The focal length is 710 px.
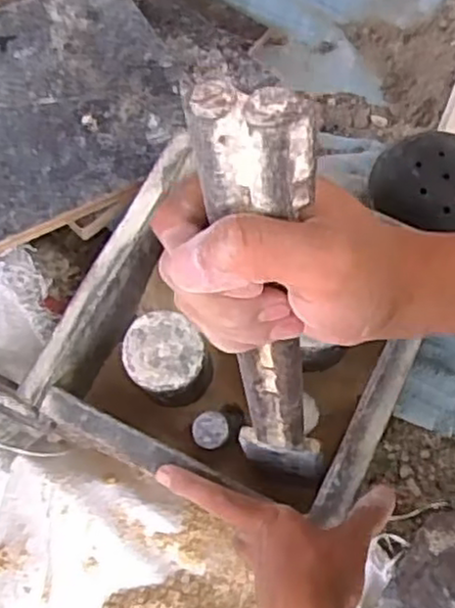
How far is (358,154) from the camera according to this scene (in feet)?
2.221

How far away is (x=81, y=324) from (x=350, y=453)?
209mm

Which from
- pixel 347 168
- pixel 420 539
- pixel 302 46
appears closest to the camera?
pixel 420 539

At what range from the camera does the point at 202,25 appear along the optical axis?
27.90 inches

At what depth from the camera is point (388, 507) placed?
0.461 metres

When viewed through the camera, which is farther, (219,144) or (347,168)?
(347,168)

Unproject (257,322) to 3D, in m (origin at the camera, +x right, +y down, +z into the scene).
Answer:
(0.012, 0.007, 0.270)

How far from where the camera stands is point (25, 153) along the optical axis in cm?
61.8

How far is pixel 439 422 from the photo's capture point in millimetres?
597

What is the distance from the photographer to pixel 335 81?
709 mm

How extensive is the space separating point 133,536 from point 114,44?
17.36 inches

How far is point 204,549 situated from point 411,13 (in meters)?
0.585

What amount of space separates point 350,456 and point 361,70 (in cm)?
42.4

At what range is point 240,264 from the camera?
0.222m

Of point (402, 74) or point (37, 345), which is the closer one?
point (37, 345)

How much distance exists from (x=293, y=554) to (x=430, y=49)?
551 millimetres

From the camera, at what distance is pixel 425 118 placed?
0.689 m

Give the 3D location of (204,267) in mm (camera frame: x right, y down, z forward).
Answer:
(-7, -12, 229)

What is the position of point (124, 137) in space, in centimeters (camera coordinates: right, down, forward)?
(-9.0, -14.8, 62.7)

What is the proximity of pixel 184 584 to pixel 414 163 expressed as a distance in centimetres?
39.1

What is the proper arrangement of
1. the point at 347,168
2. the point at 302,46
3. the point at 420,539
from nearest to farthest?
1. the point at 420,539
2. the point at 347,168
3. the point at 302,46

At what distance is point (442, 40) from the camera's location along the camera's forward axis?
726mm
